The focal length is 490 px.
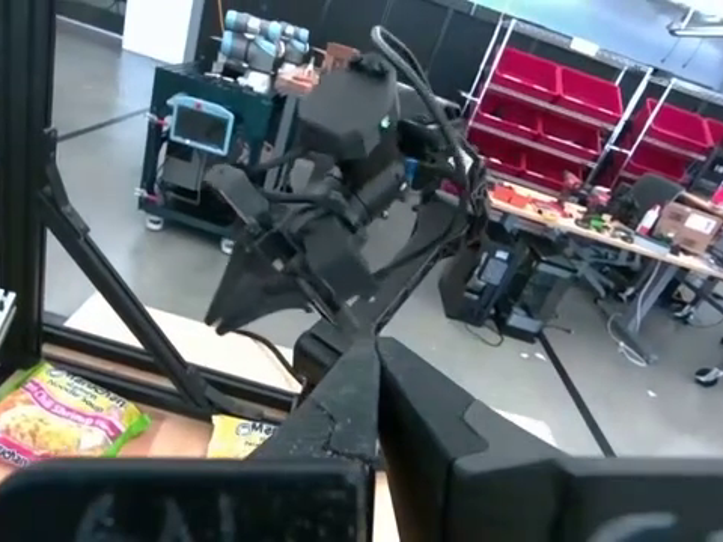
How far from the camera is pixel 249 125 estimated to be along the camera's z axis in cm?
240.7

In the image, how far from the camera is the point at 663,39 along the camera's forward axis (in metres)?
4.500

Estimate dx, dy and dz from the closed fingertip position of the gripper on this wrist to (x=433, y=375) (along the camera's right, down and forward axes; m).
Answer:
(0.010, -0.001, -0.024)

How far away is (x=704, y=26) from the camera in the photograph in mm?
4510

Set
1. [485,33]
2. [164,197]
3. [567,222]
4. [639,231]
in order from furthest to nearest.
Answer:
[485,33] > [639,231] > [567,222] > [164,197]

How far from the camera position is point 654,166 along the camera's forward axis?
4446mm

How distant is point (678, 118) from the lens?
436.6cm

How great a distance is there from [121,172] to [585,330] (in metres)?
3.319

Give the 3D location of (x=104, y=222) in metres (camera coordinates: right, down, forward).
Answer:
(-1.401, -0.267, 2.545)

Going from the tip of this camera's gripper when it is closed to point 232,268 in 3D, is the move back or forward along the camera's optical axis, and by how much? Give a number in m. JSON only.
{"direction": "forward", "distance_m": 0.275}

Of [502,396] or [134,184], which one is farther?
[134,184]

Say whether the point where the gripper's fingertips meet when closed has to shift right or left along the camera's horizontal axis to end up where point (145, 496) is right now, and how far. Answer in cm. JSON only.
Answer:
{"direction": "left", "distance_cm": 1.8}

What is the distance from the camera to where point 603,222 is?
3.144 m

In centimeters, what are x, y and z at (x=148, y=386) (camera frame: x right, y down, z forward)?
(-25.8, 13.9, 56.8)

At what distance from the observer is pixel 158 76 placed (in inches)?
90.84

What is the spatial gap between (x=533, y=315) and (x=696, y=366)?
4.462 ft

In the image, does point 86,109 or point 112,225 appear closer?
point 112,225

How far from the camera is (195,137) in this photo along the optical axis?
2376 millimetres

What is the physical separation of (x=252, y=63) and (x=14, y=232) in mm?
2149

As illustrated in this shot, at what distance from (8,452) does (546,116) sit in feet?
14.452

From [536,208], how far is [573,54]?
6.768ft

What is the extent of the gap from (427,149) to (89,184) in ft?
9.911

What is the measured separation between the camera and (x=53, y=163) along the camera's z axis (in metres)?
0.446

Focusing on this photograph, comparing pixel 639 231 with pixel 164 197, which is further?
pixel 639 231

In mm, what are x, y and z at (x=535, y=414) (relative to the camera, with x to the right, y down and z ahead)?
(823, 686, 2379)

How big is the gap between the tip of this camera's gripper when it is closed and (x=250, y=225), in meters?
0.266

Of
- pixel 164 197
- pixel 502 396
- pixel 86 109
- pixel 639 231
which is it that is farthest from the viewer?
pixel 86 109
